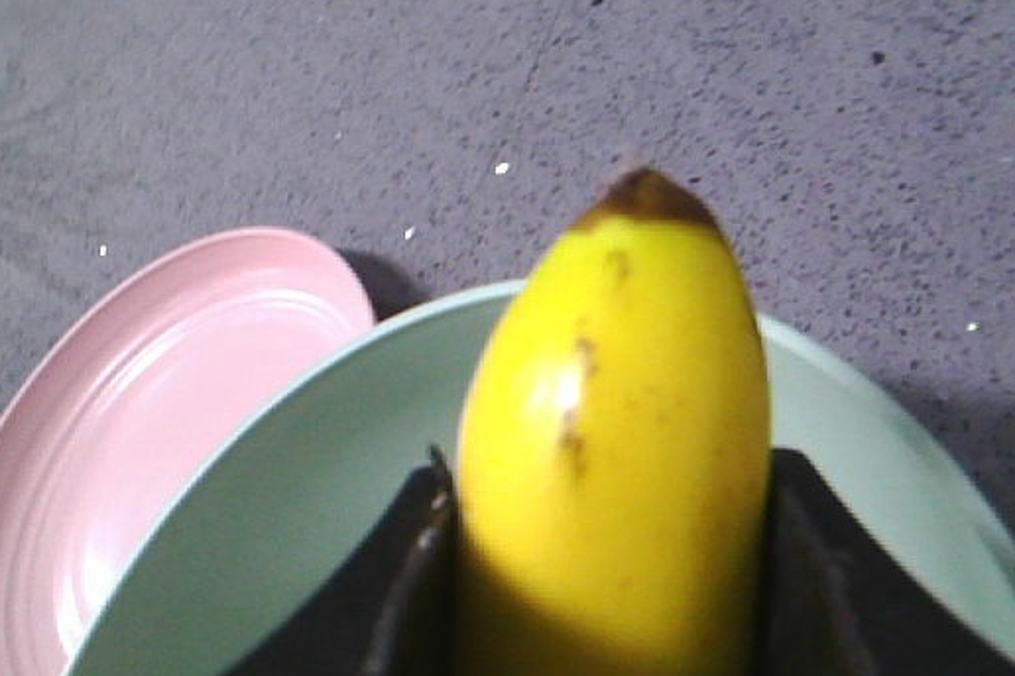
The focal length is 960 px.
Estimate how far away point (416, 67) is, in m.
0.445
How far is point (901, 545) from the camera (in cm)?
17.1
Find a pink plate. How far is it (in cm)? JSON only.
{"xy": [209, 331], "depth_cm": 39.3}
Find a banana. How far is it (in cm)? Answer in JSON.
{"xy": [612, 445], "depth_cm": 9.6}
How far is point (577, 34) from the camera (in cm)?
40.3
